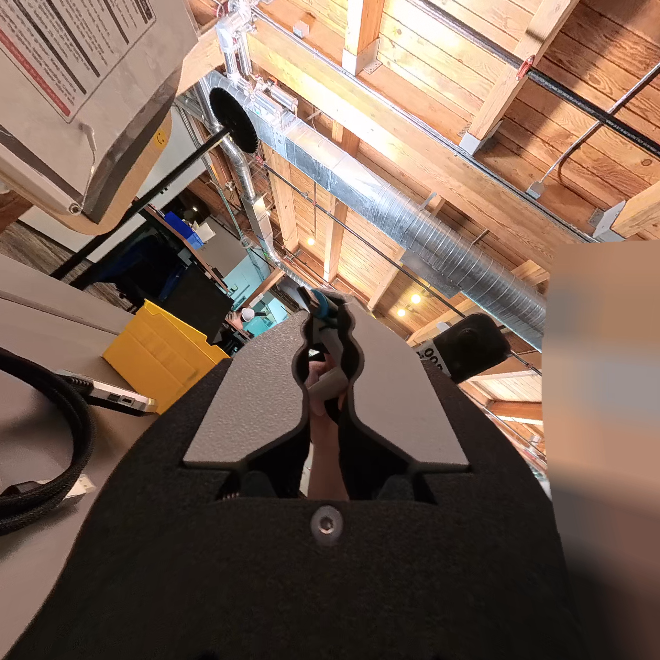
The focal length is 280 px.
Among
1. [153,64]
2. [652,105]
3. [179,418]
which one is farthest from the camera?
[652,105]

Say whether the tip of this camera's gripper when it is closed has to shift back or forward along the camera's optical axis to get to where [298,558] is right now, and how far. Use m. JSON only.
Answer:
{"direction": "back", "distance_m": 0.099}

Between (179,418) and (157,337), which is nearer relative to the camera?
(179,418)

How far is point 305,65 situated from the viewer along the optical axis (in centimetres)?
243.0

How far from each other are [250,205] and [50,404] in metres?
5.344

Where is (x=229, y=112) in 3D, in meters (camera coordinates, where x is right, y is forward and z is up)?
(-0.657, 1.815, 1.427)

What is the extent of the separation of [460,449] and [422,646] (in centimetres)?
3.7

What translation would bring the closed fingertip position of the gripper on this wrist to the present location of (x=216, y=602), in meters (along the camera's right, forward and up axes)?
(-0.015, -0.103, -0.049)

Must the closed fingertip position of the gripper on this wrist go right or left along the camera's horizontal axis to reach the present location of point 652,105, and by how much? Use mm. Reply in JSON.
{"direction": "right", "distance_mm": 1976}

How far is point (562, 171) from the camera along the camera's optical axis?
223.6 centimetres

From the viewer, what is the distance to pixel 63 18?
0.259 m

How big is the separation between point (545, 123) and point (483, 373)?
3.868 meters

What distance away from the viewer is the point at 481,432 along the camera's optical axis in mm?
71

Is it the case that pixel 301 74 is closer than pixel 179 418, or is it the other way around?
pixel 179 418

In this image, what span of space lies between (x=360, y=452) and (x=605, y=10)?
9.172 ft

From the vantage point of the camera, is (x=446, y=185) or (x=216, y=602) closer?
(x=216, y=602)

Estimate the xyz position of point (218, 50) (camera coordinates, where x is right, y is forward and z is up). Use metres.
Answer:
(-1.028, 2.559, 2.581)

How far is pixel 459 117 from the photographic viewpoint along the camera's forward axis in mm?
2406

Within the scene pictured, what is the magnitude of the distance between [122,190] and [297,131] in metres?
3.012

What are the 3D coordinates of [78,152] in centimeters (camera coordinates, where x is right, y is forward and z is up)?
(-27.9, 30.8, 19.8)

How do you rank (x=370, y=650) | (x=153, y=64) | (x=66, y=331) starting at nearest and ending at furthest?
(x=370, y=650) < (x=153, y=64) < (x=66, y=331)

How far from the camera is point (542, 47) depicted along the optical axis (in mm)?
1616

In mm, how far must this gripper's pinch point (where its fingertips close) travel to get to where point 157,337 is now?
360

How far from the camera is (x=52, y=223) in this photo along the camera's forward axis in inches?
163.90

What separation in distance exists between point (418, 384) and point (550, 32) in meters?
2.489

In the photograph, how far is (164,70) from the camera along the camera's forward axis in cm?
36.8

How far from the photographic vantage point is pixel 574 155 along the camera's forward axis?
2.111 metres
